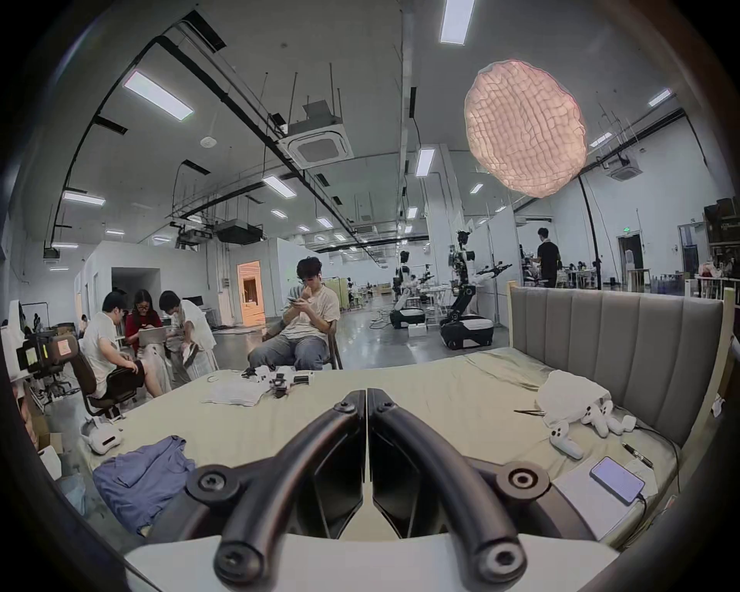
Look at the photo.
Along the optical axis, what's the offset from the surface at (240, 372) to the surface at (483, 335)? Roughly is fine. about 1.3 metres
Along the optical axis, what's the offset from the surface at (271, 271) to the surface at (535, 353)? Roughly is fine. about -6.2 metres
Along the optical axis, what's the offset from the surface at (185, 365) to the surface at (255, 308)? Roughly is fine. about 5.5 metres
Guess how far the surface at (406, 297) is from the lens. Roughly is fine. about 4.3 metres
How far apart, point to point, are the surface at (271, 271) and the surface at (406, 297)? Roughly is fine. about 5.1 metres
